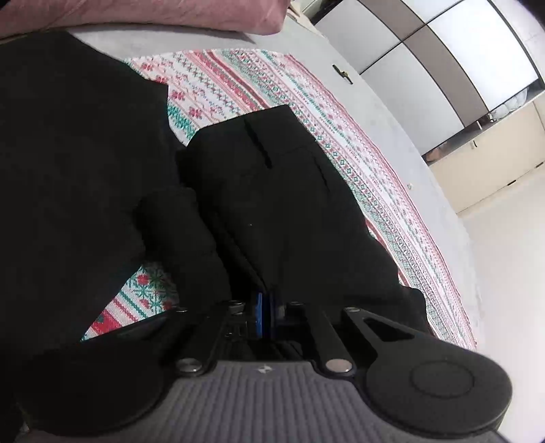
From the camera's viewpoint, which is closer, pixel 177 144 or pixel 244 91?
pixel 177 144

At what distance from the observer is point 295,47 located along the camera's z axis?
0.562 meters

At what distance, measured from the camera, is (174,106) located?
0.691 ft

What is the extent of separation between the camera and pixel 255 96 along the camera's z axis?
1.009ft

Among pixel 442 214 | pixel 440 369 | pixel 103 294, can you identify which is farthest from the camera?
pixel 442 214

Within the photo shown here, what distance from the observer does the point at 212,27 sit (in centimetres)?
30.5

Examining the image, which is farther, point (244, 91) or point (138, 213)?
point (244, 91)

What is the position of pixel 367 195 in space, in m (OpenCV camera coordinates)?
(0.160, -0.054, 0.379)

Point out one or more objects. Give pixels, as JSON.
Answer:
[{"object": "black pants", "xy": [279, 190]}]

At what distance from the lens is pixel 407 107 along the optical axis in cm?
154.7

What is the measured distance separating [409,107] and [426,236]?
1.548 meters

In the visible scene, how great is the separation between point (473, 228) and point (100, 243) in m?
2.749

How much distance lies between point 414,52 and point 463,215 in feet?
5.579

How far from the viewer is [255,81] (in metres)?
0.327

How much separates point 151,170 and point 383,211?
364mm

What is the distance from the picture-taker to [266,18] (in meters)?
0.320

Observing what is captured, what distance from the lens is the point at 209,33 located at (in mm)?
321

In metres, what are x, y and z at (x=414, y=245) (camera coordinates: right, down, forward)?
(0.289, 0.033, 0.435)
